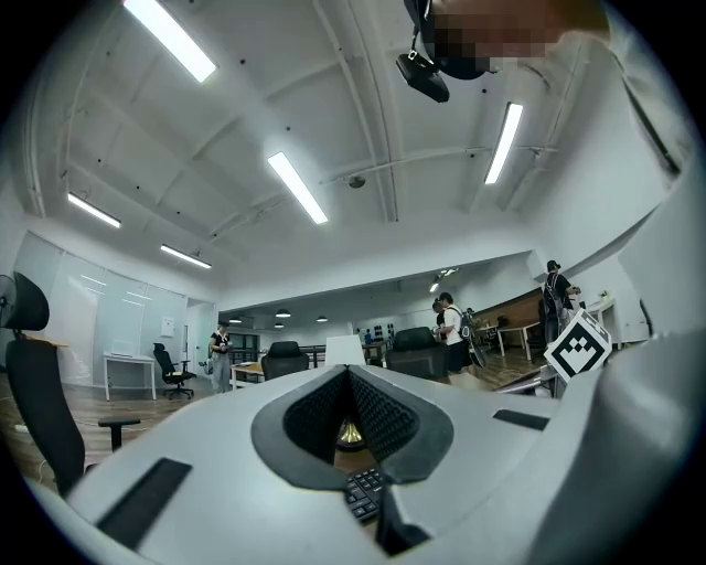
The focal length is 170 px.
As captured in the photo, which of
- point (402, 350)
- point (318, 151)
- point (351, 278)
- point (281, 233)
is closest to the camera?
point (402, 350)

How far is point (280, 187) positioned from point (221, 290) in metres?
4.056

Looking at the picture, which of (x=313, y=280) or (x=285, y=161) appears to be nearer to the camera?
(x=285, y=161)

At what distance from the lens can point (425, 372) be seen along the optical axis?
1173 millimetres

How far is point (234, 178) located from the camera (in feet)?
7.496

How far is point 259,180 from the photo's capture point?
2.462 m

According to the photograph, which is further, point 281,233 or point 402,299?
point 402,299

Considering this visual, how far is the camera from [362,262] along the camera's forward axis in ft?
11.341

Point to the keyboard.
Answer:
[365,491]

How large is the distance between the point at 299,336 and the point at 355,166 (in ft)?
16.732

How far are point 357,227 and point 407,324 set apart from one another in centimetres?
324.2

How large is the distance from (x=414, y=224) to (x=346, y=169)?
180.0 centimetres

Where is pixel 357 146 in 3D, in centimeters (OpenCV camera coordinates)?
(10.9, -204.7, 208.2)

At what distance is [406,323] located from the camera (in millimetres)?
4901

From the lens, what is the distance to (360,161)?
2329 mm

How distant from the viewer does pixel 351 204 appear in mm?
3244

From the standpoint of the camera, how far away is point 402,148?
1.904 metres

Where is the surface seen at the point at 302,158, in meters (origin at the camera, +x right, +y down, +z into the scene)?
(-0.751, -1.949, 2.199)
